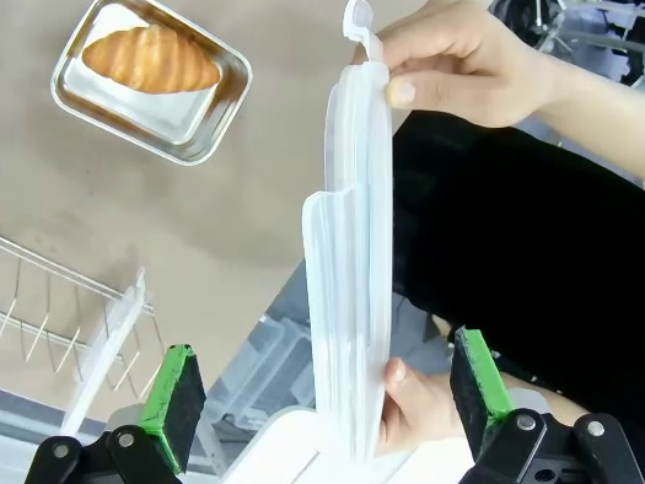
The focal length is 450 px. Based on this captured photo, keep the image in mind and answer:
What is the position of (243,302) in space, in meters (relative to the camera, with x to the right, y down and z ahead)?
(-0.110, 0.085, 0.618)

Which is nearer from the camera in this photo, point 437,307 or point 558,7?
point 437,307

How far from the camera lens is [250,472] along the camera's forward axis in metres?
0.80

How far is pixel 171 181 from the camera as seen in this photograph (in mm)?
491

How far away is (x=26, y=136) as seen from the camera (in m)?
0.38

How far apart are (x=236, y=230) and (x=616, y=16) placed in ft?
9.07

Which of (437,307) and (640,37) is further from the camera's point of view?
(640,37)

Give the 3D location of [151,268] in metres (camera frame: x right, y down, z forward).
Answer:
(-0.210, 0.032, 0.522)

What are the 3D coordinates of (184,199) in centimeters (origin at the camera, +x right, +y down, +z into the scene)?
(-16.2, -5.0, 50.9)

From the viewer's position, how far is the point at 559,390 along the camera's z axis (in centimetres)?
49.7

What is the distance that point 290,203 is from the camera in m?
0.59

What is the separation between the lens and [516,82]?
0.771ft

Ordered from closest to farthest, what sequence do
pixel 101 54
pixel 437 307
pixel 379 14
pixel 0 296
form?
pixel 101 54, pixel 0 296, pixel 379 14, pixel 437 307

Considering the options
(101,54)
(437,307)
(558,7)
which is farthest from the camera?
(558,7)

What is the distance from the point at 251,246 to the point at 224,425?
154.8cm

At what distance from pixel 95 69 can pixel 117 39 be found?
0.04 meters

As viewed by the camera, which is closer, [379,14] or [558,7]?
[379,14]

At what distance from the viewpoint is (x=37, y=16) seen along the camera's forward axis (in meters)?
0.33

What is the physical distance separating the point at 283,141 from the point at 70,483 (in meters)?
0.50

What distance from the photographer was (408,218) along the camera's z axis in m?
0.74

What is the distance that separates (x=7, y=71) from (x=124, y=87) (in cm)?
12.9

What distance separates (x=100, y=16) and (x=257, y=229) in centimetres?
32.7

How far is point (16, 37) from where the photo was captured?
1.085ft
